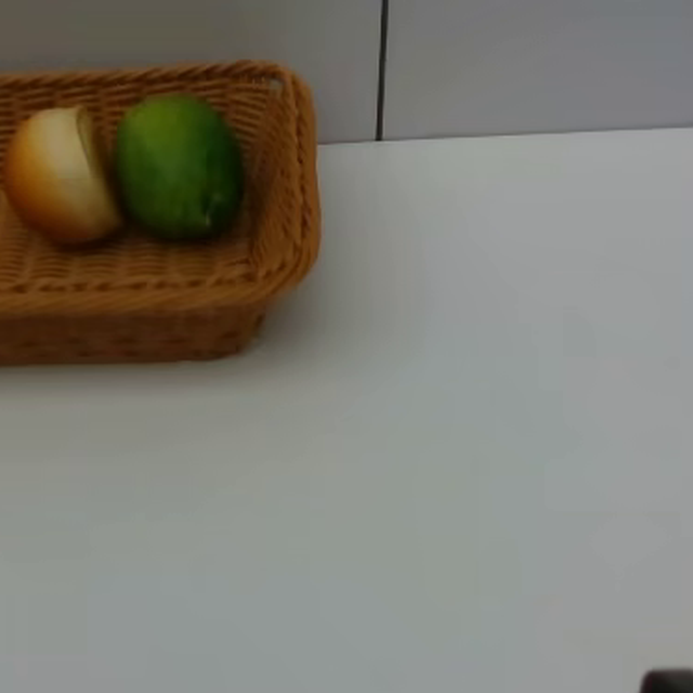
Is a gripper opening of 4.2 inches wide enough to fit around the green fruit @ x=179, y=158?
Answer: Yes
Centring the green fruit @ x=179, y=158 horizontally in the frame: does it need to travel right or left?
Answer: right
